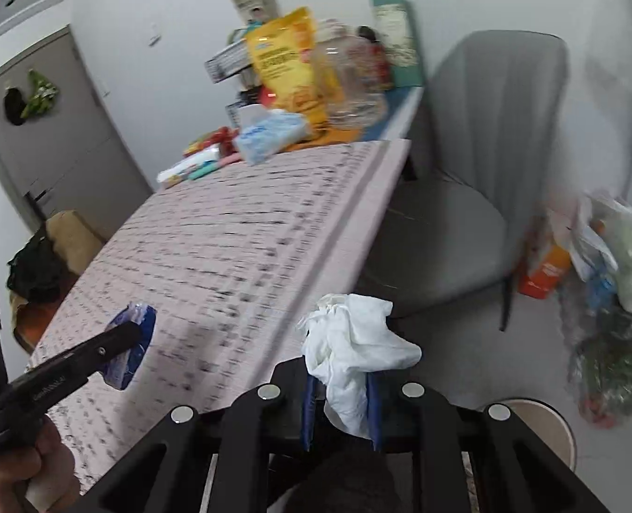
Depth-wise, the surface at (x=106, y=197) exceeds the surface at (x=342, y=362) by fifty-eight inches.
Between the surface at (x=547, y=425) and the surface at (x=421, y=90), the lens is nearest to the surface at (x=547, y=425).
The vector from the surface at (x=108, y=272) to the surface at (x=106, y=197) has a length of sixty-one inches.
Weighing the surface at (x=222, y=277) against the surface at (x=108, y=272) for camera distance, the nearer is the surface at (x=222, y=277).
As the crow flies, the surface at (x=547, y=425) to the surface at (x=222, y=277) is twenty-two inches.
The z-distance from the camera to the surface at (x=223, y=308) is eleven inches.
